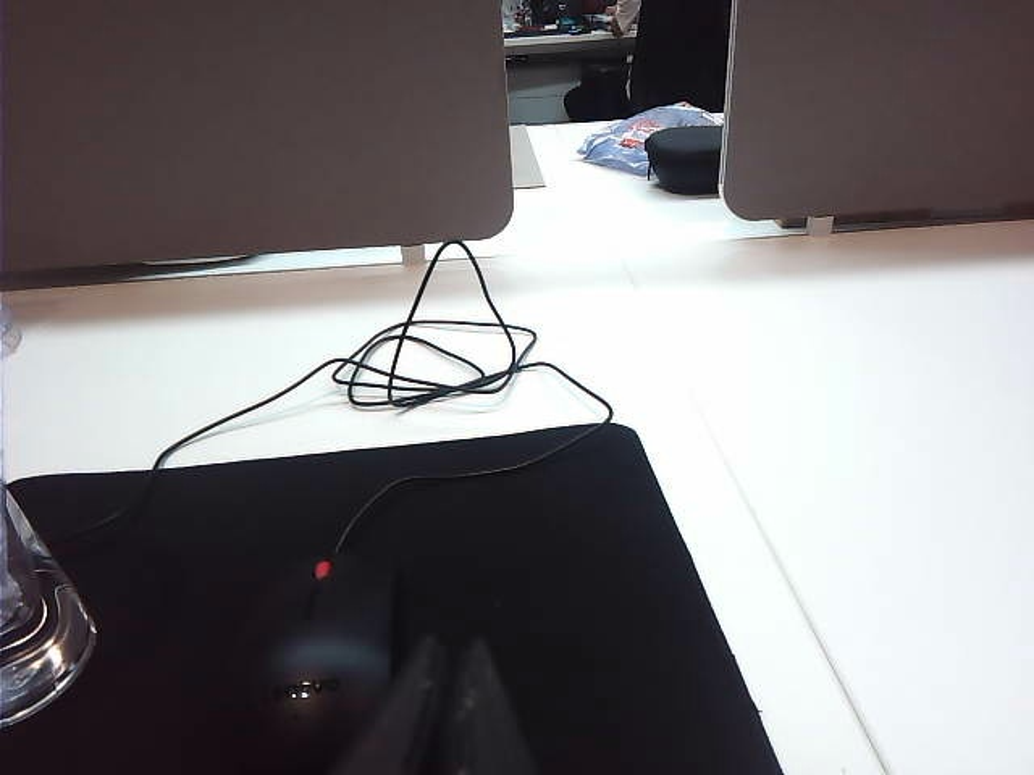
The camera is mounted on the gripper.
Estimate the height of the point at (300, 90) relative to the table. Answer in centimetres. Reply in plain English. Its height is 16.4 centimeters.
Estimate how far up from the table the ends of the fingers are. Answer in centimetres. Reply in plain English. The drop is 15.7 centimeters.
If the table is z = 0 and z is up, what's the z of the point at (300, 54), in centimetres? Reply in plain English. Its height is 19.2 centimeters.
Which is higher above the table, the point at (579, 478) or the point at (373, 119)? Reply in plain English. It's the point at (373, 119).
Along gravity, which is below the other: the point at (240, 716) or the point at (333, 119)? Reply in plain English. It's the point at (240, 716).
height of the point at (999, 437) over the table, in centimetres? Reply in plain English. Its height is 0.0 centimeters.
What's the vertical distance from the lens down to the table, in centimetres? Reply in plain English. It's 23.4 centimeters up.
